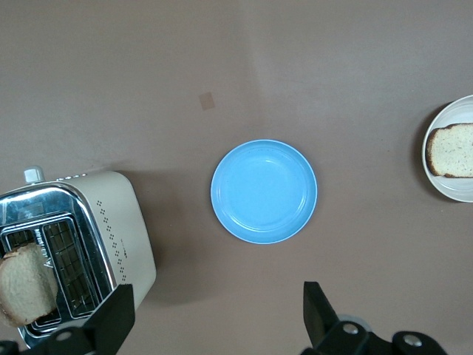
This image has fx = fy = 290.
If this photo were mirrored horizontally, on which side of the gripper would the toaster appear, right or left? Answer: Right
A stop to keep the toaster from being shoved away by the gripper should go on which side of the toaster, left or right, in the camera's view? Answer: Left
